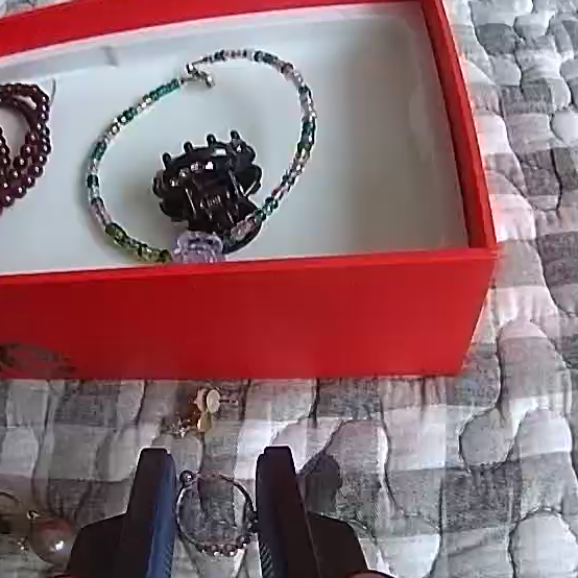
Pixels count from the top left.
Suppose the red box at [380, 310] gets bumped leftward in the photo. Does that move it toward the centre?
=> Yes.
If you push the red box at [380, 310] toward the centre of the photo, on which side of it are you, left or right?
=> Right.
